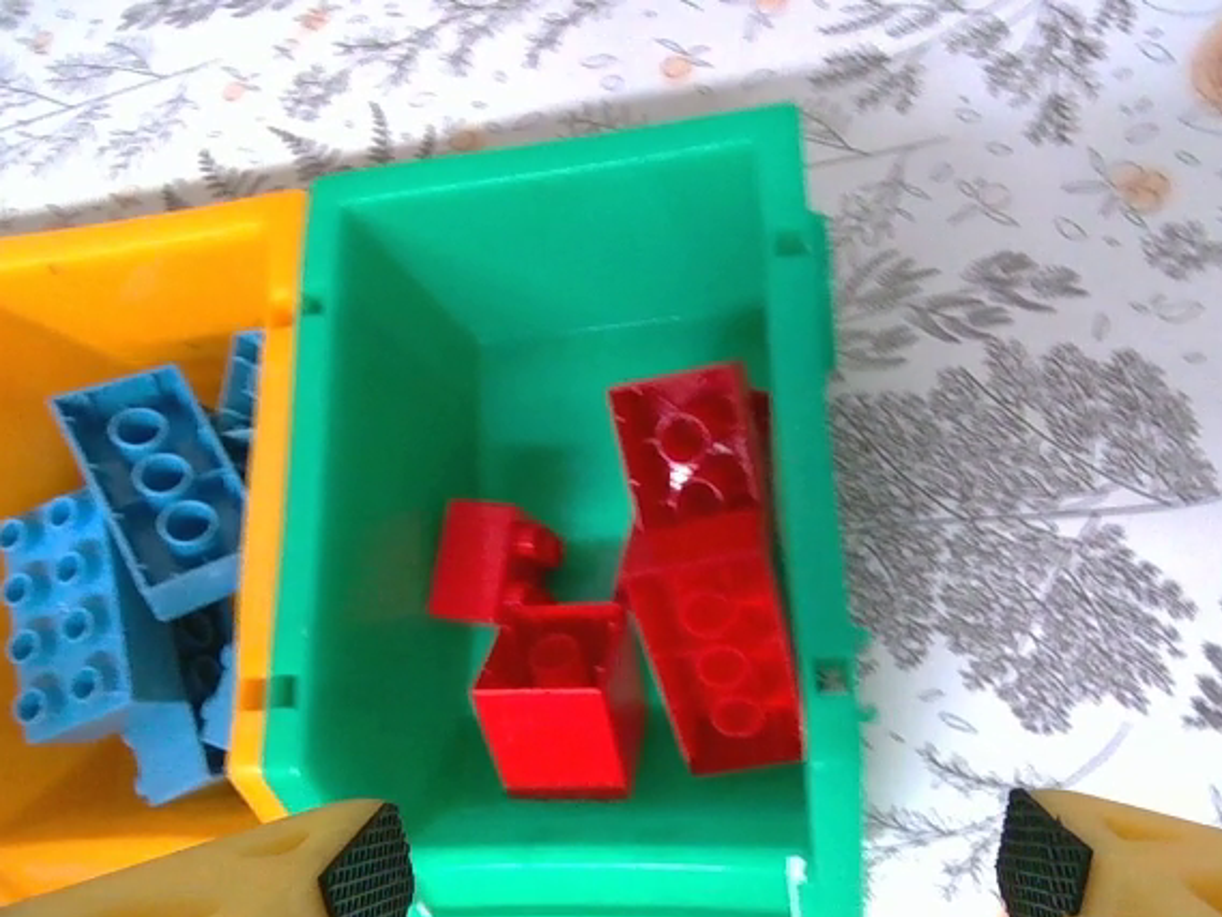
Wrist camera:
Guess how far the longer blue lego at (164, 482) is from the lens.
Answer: About 0.222 m.
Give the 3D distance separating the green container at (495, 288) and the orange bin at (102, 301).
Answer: About 0.108 m.
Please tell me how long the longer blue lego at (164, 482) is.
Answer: About 0.067 m.
